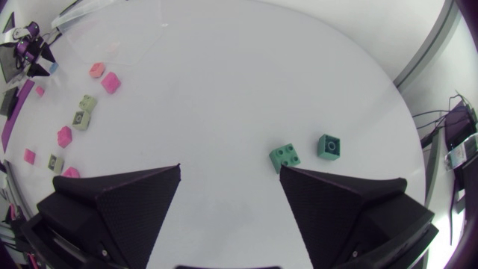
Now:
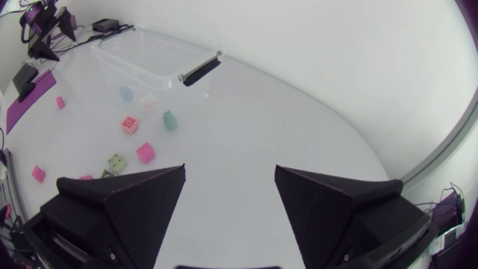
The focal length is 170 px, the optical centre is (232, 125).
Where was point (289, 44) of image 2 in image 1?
out of view
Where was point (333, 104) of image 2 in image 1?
[303, 8]
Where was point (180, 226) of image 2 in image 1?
[147, 137]
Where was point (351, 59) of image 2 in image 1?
out of view
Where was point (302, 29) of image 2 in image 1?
out of view
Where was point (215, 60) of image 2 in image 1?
out of view
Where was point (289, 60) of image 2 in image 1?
out of view
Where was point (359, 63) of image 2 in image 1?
out of view
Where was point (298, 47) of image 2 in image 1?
out of view
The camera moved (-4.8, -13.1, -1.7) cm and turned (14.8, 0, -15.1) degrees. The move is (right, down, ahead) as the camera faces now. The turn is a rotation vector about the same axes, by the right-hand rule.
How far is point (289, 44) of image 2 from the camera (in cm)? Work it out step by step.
Match in image 1: out of view, so can't triangulate
Depth by eye ≈ 52.5 cm
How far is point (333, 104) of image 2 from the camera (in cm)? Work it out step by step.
Match in image 1: (303, 8)
Lens distortion: too large to triangulate
Depth by eye ≈ 57.9 cm
